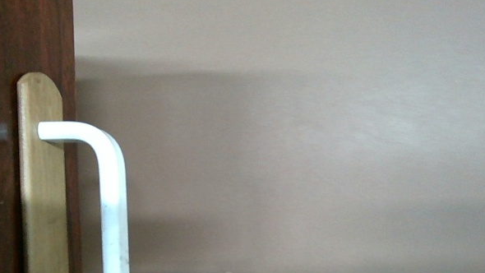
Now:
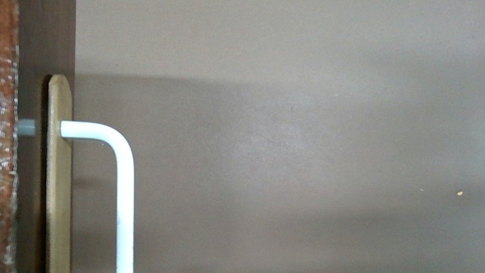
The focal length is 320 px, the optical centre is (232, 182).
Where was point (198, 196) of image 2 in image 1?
[301, 197]
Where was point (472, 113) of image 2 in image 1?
out of view
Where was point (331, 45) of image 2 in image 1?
[455, 19]
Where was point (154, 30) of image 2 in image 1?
[251, 23]
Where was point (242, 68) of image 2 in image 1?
[347, 56]
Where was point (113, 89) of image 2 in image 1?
[212, 88]
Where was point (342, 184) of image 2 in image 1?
[467, 182]
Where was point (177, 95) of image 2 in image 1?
[276, 90]
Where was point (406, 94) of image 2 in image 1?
out of view
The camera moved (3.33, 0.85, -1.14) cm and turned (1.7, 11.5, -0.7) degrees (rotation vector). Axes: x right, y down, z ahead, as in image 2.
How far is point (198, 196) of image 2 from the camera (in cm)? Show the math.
Match in image 1: (301, 197)
Lens distortion: small
With the camera's turn undone = (301, 197) rotated by (-1.7, -11.5, 0.7) degrees = (236, 207)
Shift in x = 236 - 198 = 38 px
Pixels from centre = 236 - 232 = 4 px
Depth = (focal length * move right - pixels from centre * move ahead) / shift = (320 * 3.33 - 4 * (-1.14)) / 38 = (1065.6 - (-4.56)) / 38 = 1070.16 / 38 = 28.2 cm
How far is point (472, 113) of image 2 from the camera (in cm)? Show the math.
Match in image 1: out of view, so can't triangulate
Depth by eye: about 32.9 cm
